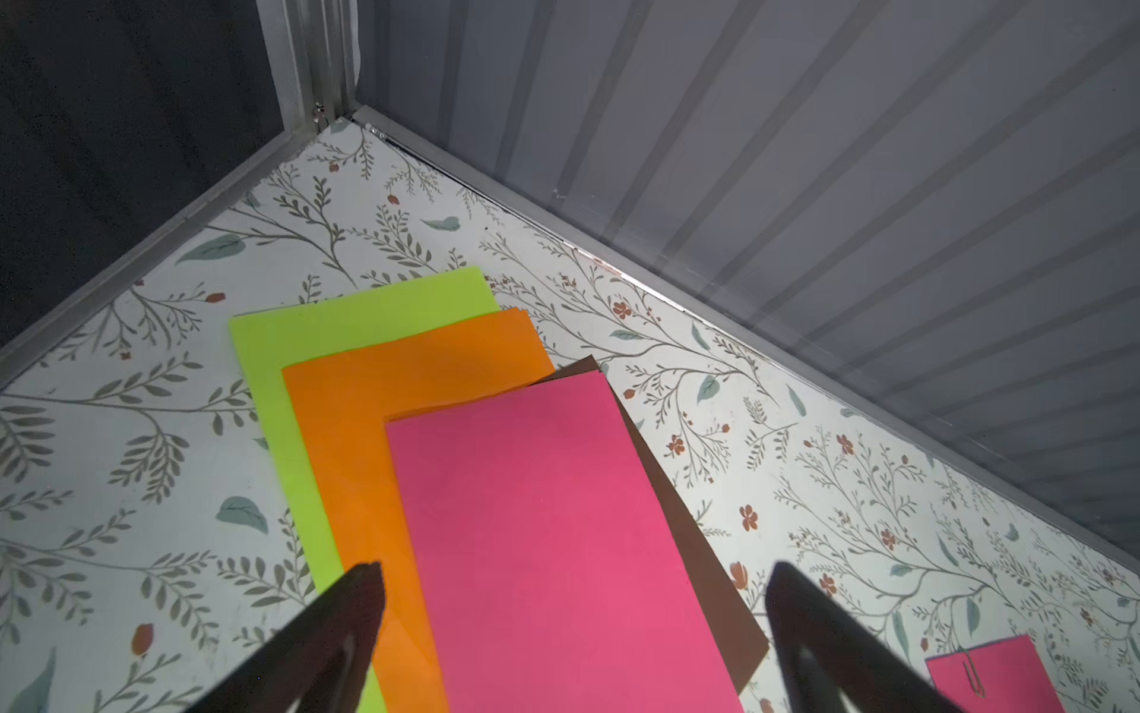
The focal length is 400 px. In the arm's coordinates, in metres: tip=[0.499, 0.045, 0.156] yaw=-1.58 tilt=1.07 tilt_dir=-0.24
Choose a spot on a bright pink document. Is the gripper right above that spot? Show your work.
Bright pink document: pixel (567, 620)
Going straight down, the gripper lands at: (464, 603)
Gap right in the picture ≈ 0.056 m
Gap up in the picture ≈ -0.006 m
Picture right, in the arm's axes = (cos(yaw), sin(yaw)) = (cos(-1.58), sin(-1.58)) = (-0.009, -1.000)
Picture up, in the arm's axes = (-sin(yaw), cos(yaw)) = (1.000, -0.009)
Move = gap right × picture right + gap up × picture up = 0.056 × (-0.009, -1.000) + (-0.006) × (1.000, -0.009) = (-0.007, -0.056) m
New position = tip + move = (0.499, 0.045) + (-0.007, -0.056) = (0.492, -0.011) m
Length of the move = √((-0.007)² + (-0.056)²) = 0.056 m
Lined up (within 0.02 m)? 0.056 ≥ 0.02, so no
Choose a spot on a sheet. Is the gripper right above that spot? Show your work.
Sheet: pixel (461, 362)
Going straight down, the gripper lands at: (464, 603)
Gap right in the picture ≈ -0.019 m
Gap up in the picture ≈ 0.127 m
Picture right, in the arm's axes = (cos(yaw), sin(yaw)) = (cos(-1.58), sin(-1.58)) = (-0.009, -1.000)
Picture up, in the arm's axes = (-sin(yaw), cos(yaw)) = (1.000, -0.009)
Move = gap right × picture right + gap up × picture up = -0.019 × (-0.009, -1.000) + 0.127 × (1.000, -0.009) = (0.127, 0.018) m
New position = tip + move = (0.499, 0.045) + (0.127, 0.018) = (0.626, 0.063) m
Length of the move = √(0.127² + 0.018²) = 0.128 m
Lined up (within 0.02 m)? 0.128 ≥ 0.02, so no
